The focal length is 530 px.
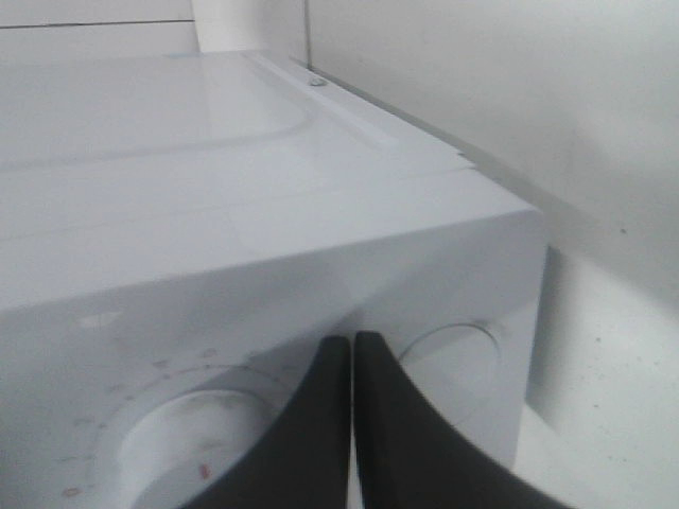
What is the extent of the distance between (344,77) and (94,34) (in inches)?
24.48

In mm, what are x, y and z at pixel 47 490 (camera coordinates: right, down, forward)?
(-60, 53, 110)

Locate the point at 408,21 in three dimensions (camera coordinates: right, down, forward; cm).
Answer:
(2.8, -8.6, 21.5)

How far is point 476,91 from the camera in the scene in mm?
179

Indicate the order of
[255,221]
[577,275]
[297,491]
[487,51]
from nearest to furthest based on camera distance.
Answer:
[297,491]
[255,221]
[577,275]
[487,51]

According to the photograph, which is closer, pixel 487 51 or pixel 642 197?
pixel 642 197

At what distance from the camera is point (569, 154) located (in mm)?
145

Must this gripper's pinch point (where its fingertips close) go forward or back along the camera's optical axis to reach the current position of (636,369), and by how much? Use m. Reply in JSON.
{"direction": "forward", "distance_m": 0.021}

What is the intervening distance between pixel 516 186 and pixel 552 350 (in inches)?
2.07

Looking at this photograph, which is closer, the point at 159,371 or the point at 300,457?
the point at 300,457

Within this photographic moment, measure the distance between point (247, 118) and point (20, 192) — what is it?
0.089 metres

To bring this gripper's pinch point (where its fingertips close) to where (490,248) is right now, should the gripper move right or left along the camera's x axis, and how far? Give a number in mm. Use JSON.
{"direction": "right", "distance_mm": 31}

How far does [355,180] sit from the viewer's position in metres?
0.147

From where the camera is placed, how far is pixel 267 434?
0.080m

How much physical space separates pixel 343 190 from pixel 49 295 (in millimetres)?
73

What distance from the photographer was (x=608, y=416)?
149 mm

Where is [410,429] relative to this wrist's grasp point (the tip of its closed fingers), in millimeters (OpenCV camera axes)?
(6, -10, -36)

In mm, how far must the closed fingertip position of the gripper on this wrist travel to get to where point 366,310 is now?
23

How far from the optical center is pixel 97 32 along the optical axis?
2.503 ft

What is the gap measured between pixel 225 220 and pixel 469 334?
6.7 cm

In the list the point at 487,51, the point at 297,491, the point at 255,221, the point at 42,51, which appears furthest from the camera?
the point at 42,51

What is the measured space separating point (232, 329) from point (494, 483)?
0.203 feet

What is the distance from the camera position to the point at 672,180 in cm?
11.8

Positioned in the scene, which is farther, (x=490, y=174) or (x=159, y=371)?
(x=490, y=174)

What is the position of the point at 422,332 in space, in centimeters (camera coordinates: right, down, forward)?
(2.0, 2.4, 12.9)

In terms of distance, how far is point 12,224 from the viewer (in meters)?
0.118

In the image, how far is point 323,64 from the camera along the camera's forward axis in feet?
1.046
